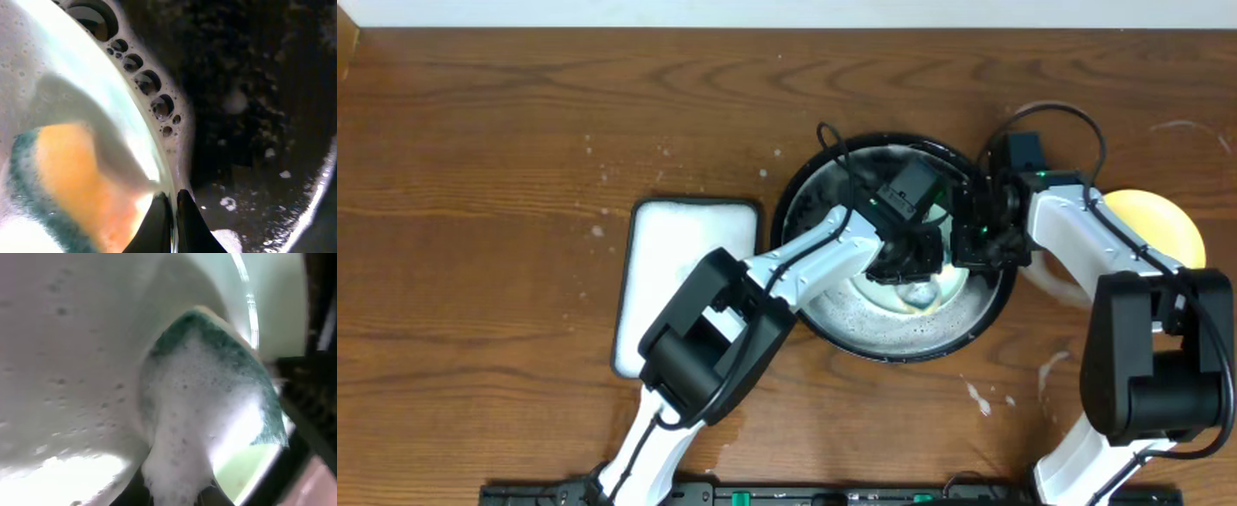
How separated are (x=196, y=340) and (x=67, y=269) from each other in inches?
1.91

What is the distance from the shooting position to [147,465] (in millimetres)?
75

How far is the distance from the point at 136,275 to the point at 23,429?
0.060 meters

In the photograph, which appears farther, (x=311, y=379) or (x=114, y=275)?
(x=311, y=379)

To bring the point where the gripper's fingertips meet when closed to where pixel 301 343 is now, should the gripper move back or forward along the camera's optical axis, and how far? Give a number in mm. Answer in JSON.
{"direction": "forward", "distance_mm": 25}

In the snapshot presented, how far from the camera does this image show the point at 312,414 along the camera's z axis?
0.092 meters

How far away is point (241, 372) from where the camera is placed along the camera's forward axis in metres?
0.092

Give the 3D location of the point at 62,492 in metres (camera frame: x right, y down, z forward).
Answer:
(-0.040, 0.043, 0.086)

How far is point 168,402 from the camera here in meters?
0.082

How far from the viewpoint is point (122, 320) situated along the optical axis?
75 mm

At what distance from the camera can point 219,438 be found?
85 millimetres

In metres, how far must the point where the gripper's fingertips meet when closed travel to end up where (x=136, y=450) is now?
0.015

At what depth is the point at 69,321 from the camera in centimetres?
6.6

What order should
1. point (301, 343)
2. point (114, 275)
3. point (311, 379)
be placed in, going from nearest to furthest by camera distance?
point (114, 275), point (311, 379), point (301, 343)

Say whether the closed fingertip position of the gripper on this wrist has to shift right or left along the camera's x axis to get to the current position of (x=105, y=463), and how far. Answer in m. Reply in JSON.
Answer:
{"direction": "left", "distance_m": 0.026}

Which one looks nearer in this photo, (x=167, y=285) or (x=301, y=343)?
(x=167, y=285)

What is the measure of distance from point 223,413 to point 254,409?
0.017m

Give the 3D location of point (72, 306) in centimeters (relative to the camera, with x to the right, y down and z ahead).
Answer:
(-2.7, -2.1, 6.5)

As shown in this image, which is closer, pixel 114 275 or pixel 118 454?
pixel 114 275

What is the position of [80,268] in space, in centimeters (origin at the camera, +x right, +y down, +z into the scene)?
(-2.4, -3.0, 6.2)

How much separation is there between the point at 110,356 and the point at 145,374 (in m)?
0.016

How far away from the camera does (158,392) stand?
0.275 feet

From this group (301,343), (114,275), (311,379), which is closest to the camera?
(114,275)

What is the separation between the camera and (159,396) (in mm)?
84

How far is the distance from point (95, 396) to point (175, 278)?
0.049 m

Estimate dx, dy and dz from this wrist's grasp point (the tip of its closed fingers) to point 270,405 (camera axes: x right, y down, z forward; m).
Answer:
(0.045, -0.023, 0.005)

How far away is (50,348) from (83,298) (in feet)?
0.056
